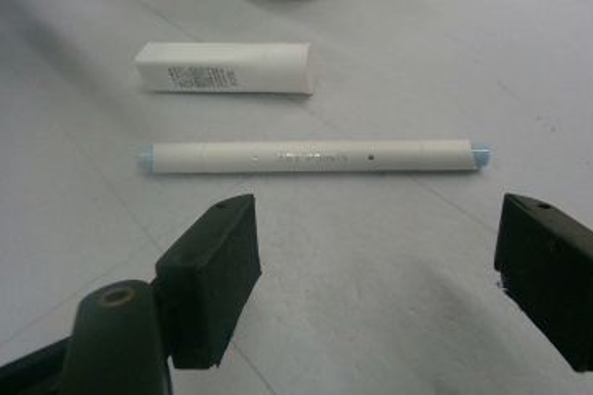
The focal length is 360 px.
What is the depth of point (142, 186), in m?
0.15
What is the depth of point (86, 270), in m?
0.13
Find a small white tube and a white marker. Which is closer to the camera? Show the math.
Small white tube: at (180, 66), depth ~ 17.6 cm
White marker: at (414, 155), depth ~ 14.9 cm
Depths: 14.9 < 17.6
Closer to the camera: white marker
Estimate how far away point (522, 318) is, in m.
0.12
